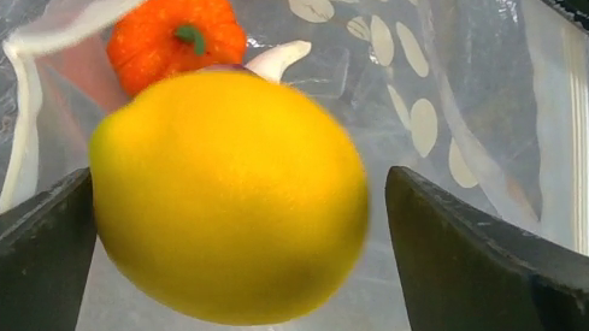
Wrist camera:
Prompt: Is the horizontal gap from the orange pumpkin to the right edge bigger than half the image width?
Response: yes

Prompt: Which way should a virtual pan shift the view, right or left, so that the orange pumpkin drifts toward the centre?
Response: left

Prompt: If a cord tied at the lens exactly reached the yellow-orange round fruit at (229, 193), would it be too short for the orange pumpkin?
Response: yes

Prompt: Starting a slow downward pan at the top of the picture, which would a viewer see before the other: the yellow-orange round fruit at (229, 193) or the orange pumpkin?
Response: the orange pumpkin

